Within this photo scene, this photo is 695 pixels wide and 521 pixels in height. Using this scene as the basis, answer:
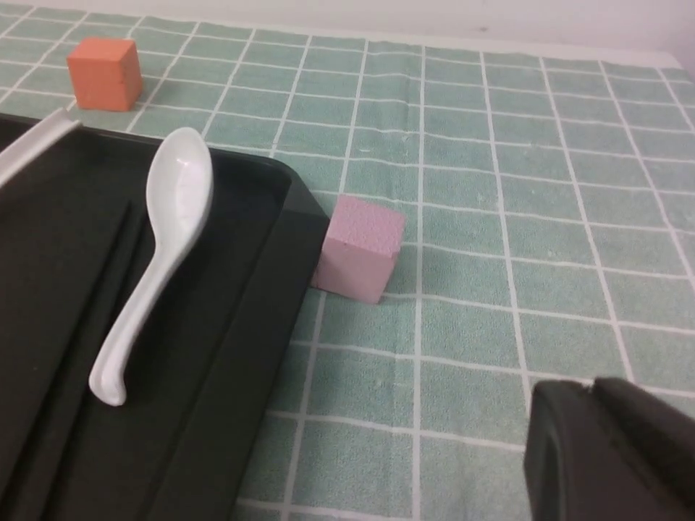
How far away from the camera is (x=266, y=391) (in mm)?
239

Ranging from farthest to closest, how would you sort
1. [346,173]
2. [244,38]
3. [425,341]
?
1. [244,38]
2. [346,173]
3. [425,341]

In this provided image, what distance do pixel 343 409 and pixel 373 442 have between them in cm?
1.9

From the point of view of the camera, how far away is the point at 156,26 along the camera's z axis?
0.53 m

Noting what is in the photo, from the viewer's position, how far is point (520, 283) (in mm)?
333

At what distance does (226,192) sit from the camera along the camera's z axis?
0.37m

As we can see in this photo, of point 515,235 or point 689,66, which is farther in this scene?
point 689,66

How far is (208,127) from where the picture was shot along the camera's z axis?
0.42 m

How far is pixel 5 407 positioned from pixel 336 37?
39.5cm

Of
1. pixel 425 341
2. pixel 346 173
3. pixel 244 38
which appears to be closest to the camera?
pixel 425 341

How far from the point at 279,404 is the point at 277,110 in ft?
0.79

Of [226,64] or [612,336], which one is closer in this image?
[612,336]

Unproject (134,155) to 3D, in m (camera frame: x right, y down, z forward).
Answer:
(-0.125, -0.061, 0.378)

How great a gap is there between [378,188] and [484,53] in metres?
0.21

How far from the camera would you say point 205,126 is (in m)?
0.42

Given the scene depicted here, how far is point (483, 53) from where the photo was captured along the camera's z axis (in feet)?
1.75

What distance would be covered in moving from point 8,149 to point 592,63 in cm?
42.9

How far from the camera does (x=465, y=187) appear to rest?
393mm

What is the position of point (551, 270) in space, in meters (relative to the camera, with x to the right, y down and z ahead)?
(0.104, 0.005, 0.343)

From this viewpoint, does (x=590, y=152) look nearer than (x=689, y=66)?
Yes

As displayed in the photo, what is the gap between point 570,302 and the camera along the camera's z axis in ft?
1.07

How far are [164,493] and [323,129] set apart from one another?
27.8 cm

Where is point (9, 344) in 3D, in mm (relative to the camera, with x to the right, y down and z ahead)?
(-144, 36, 272)
